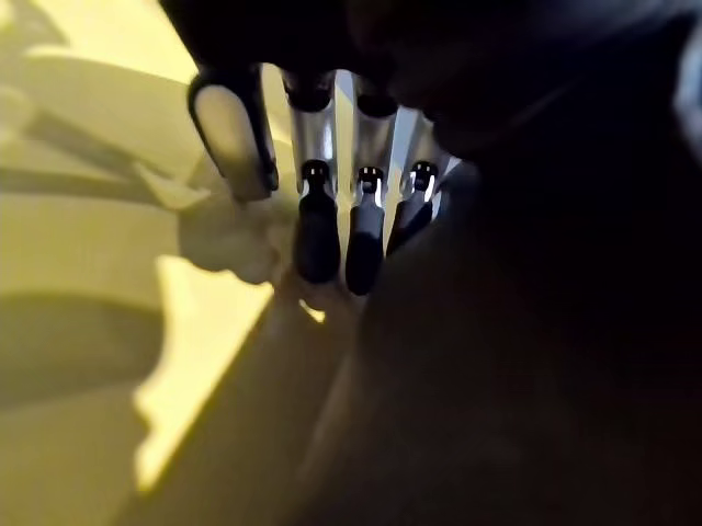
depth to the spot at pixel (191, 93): 7.4 cm
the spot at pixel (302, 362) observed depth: 11.0 cm
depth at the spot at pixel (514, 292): 7.4 cm
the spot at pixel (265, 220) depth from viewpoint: 11.7 cm
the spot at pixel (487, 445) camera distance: 7.0 cm
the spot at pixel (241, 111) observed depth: 7.8 cm
